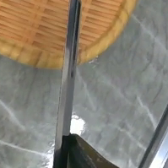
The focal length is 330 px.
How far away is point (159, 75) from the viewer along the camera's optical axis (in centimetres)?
28.9

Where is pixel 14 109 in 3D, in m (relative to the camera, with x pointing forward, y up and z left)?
(0.272, -0.021, 0.058)

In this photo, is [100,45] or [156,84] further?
[156,84]

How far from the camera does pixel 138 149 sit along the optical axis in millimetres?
294

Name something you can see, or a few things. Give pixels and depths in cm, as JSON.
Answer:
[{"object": "woven tray", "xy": [11, 12], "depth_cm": 24.8}]

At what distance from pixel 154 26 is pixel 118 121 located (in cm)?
8.3

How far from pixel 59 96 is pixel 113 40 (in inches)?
2.49

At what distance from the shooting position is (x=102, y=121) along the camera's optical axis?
0.938 feet

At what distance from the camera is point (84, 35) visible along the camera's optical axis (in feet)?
0.839

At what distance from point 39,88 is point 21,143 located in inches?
1.95

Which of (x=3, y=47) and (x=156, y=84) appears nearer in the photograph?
(x=3, y=47)

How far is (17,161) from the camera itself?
278 millimetres

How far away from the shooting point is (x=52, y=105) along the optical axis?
0.277 metres

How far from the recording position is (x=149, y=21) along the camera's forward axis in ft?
0.925

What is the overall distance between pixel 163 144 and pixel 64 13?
0.140 metres

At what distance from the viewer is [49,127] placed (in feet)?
0.915

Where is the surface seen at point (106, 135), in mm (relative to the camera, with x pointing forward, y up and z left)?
(288, -44, -19)
